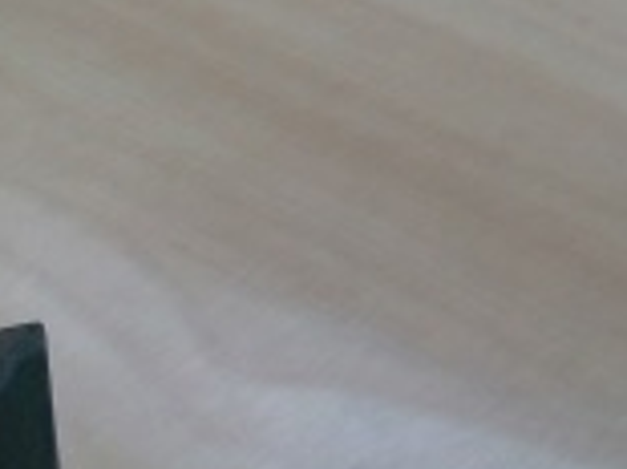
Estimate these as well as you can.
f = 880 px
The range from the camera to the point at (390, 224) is 158 mm.
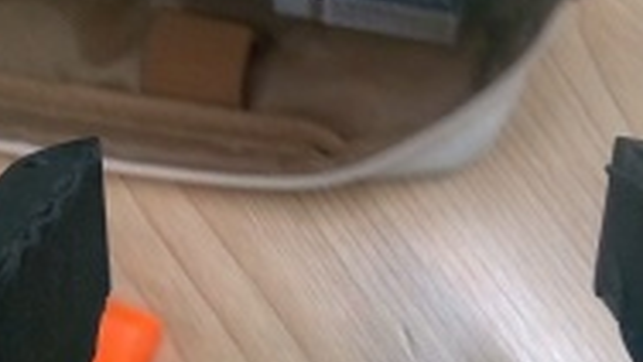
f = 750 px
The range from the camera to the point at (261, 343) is 155 mm.
